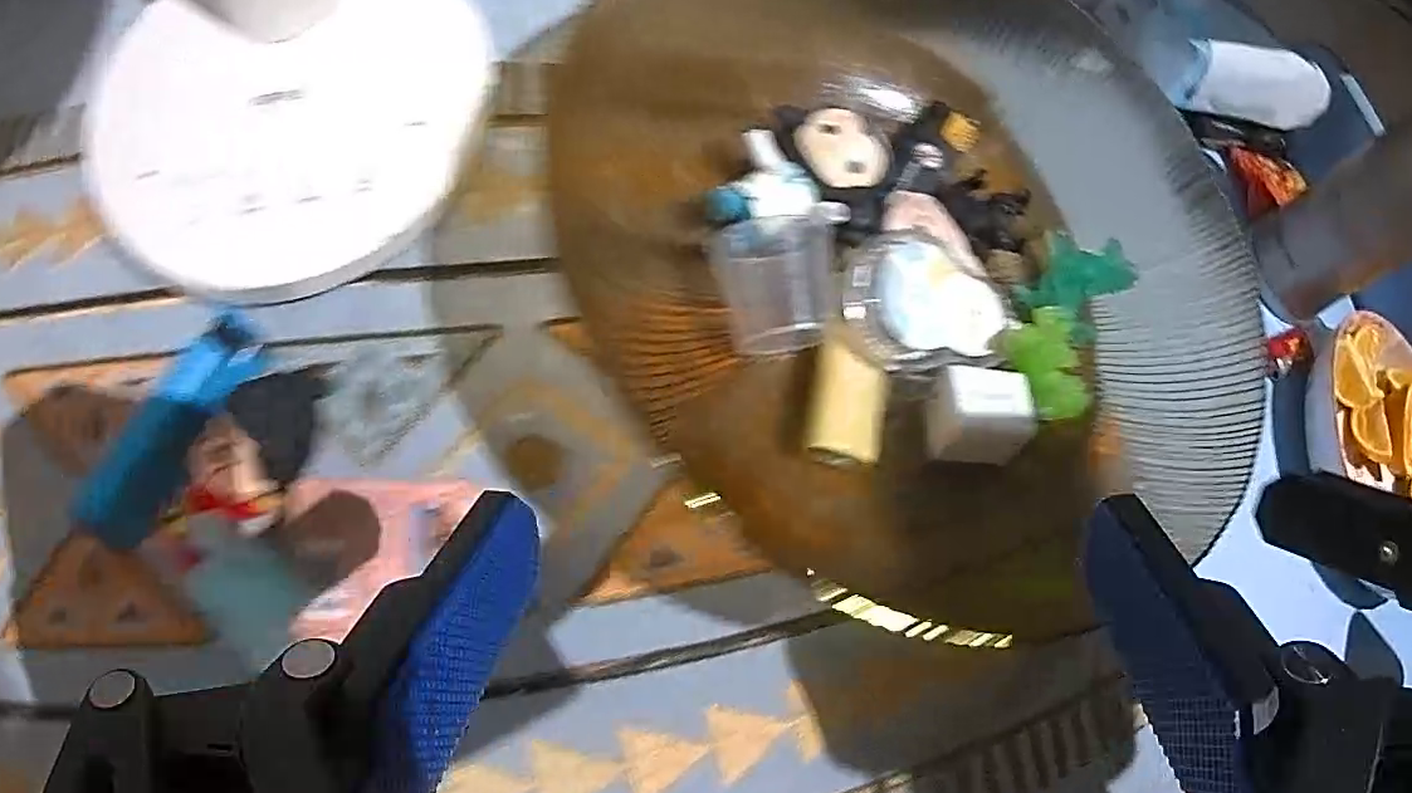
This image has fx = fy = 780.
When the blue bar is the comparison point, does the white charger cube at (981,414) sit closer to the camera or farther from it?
farther
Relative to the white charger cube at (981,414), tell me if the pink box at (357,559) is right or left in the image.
left
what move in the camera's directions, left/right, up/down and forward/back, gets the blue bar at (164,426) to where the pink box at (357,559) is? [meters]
0.060 right, then 0.032 down, then 0.012 forward
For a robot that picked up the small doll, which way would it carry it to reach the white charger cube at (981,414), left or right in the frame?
right
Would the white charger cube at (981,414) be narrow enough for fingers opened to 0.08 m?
yes
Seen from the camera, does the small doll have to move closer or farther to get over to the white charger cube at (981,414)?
farther
